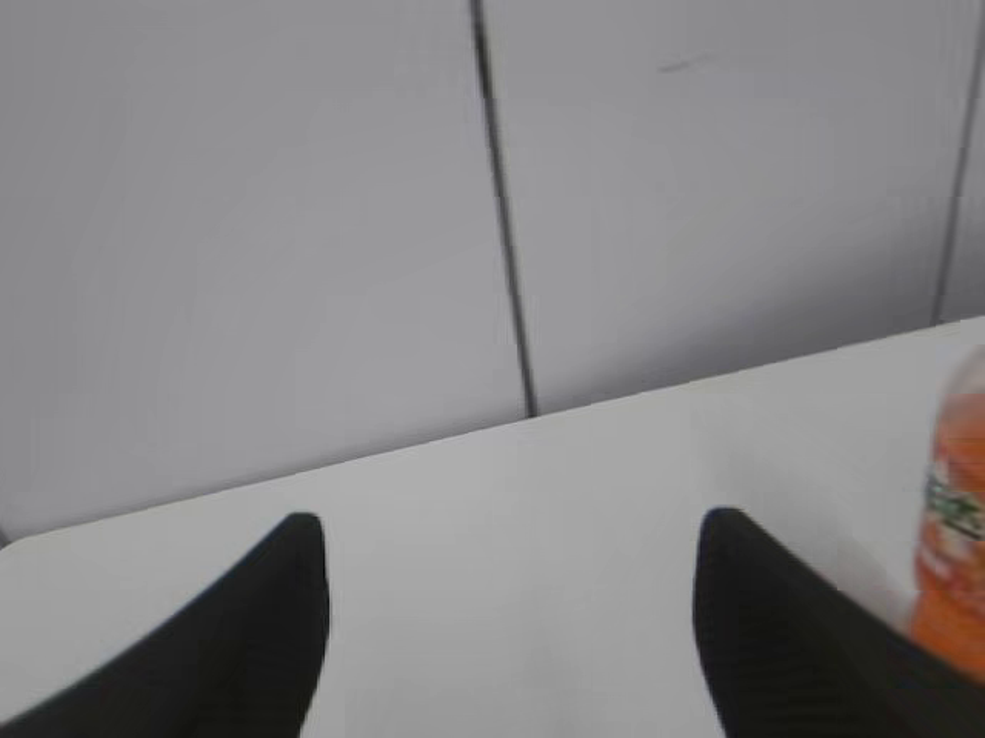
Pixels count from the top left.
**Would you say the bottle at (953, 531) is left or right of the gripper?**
right

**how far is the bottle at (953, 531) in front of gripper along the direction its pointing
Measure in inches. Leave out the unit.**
3.9

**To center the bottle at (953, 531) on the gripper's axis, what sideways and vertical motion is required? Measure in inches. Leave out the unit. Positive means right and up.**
[5.4, -2.4]

